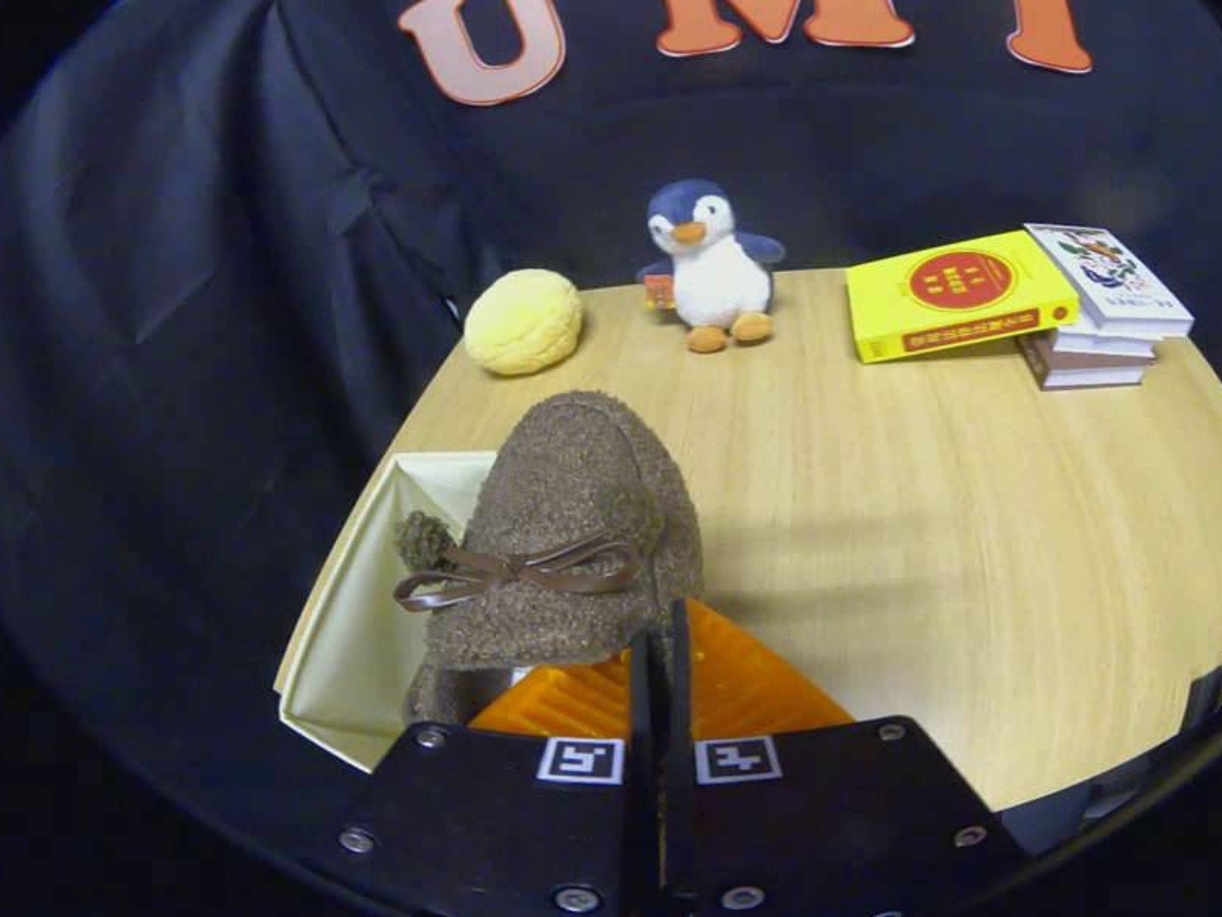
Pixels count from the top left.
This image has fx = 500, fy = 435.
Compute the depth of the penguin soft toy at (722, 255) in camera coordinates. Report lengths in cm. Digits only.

56.0

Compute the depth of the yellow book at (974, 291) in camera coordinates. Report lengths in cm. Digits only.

47.4

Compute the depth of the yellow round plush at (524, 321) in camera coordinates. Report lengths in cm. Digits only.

59.6

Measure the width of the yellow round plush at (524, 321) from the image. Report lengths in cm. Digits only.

14.9

